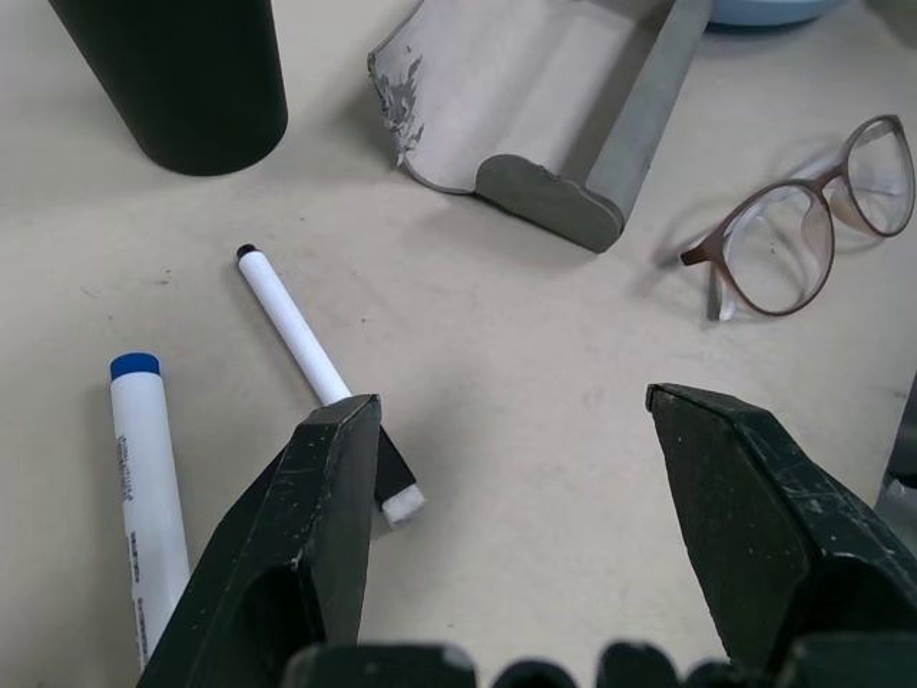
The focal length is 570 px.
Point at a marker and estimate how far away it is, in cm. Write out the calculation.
Location: (158, 551)
Edges: (123, 512), (180, 506)
Span in the image = sqrt((180 - 123)^2 + (512 - 506)^2) = 57 px
Physical span: about 1.3 cm
Distance = focal length * physical span / span in the image = 570 * 1.3 / 57 = 13.0 cm
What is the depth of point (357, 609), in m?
0.078
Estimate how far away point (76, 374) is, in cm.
16.3
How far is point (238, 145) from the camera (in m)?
0.198
